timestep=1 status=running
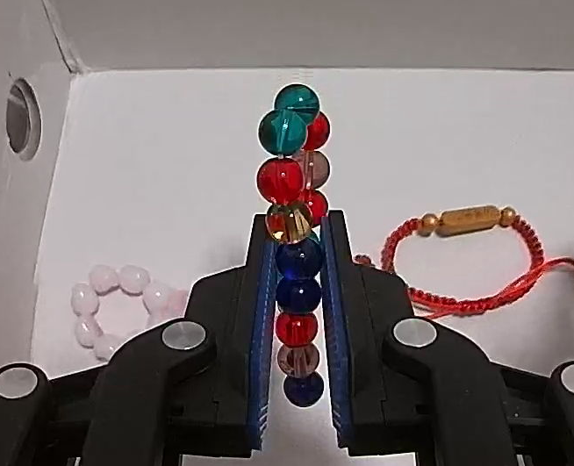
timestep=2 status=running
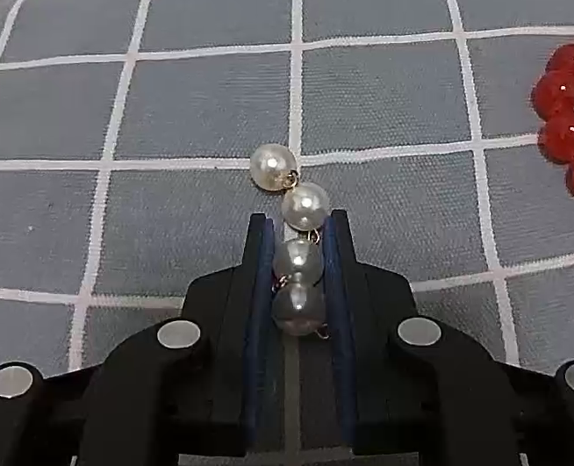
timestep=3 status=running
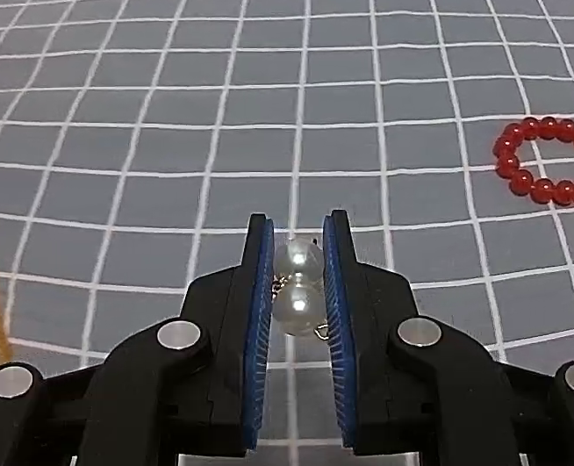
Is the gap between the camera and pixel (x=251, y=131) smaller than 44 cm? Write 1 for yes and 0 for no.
1

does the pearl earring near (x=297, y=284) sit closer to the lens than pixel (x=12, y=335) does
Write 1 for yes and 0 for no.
1

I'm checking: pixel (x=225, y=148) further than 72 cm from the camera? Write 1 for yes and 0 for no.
0

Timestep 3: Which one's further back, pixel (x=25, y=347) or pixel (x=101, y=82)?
pixel (x=101, y=82)

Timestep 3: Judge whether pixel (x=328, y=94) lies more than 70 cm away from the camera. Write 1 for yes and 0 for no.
0

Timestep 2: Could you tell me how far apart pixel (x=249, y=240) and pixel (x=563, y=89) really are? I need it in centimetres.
9.6 cm

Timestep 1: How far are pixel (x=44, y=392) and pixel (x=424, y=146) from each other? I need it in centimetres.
21.2 cm

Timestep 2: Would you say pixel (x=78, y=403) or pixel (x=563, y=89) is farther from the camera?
pixel (x=563, y=89)

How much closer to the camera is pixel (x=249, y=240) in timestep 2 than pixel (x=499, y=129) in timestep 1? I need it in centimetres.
13.8 cm

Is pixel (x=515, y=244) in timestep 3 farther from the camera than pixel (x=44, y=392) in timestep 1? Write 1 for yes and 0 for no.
1

